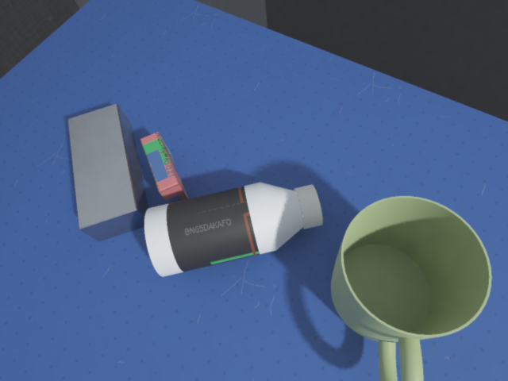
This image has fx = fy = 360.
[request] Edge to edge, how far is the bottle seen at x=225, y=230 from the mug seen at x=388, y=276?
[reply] Approximately 2.2 cm
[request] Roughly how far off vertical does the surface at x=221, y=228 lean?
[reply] Approximately 66°
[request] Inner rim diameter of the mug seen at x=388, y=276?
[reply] Approximately 6.9 cm
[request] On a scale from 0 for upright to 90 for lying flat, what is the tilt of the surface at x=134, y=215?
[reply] Approximately 1°
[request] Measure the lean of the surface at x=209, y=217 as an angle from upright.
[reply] Approximately 87°
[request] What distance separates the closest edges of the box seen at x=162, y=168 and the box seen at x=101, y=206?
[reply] Approximately 1.4 cm
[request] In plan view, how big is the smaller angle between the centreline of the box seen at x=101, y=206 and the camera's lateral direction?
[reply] Approximately 72°
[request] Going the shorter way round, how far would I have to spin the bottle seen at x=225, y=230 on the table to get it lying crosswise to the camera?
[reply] Approximately 12°
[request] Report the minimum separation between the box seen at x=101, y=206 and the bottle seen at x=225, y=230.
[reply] Approximately 1.1 cm
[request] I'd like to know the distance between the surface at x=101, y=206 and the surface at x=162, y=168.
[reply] Approximately 5.3 cm
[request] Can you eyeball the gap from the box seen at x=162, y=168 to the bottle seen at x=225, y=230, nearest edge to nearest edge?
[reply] Approximately 1.0 cm
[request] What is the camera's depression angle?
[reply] Approximately 64°
